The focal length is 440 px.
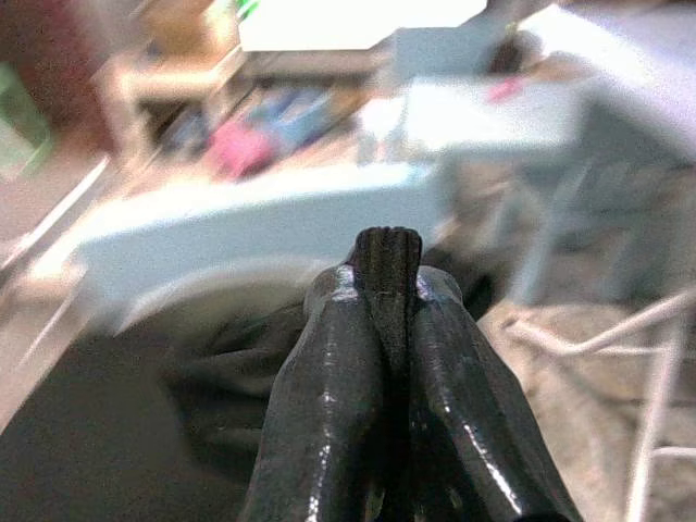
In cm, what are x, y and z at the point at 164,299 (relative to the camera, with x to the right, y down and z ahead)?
(-18.7, 3.7, 44.0)

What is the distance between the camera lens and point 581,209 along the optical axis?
103.1cm

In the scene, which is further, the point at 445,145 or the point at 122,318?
the point at 445,145

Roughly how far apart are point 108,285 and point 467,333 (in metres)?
0.44

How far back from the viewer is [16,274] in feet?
2.60

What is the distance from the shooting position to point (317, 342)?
2.59 inches

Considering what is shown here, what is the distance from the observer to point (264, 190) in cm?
45.9

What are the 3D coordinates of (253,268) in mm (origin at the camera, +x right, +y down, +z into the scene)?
(-104, 6, 470)

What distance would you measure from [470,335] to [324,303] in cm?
2.4

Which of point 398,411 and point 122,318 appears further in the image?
point 122,318

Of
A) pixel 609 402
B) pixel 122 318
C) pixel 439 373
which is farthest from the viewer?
pixel 609 402

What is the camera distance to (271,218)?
1.505 ft

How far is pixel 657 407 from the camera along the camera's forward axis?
0.70 metres

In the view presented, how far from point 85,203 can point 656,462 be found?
1.32m

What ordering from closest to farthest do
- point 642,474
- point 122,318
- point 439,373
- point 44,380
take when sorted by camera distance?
point 439,373
point 44,380
point 122,318
point 642,474

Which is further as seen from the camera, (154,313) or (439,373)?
(154,313)

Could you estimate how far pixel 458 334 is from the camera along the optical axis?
66 millimetres

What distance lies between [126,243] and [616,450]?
3.181ft

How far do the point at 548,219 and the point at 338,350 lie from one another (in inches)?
43.25

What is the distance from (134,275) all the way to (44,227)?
58.9 centimetres

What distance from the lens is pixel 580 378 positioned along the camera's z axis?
102.8cm

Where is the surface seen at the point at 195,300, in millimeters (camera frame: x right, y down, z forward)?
(-156, 38, 438)

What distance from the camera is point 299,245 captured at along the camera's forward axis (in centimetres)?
47.8
